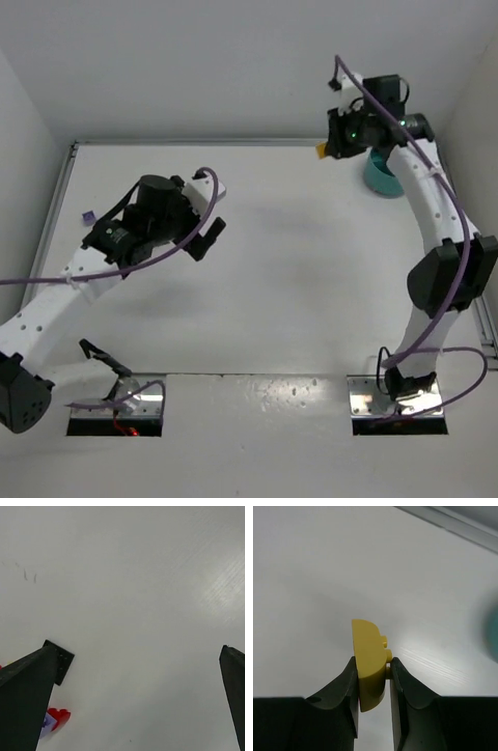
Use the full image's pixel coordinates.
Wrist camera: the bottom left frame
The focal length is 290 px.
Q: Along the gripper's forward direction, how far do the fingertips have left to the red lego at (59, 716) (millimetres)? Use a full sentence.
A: The along-axis distance from the fingertips to the red lego at (59, 716) works out to 59 mm.
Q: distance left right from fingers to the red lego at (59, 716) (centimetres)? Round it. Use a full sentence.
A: Taken left-right from the claw, the red lego at (59, 716) is located 11 cm left.
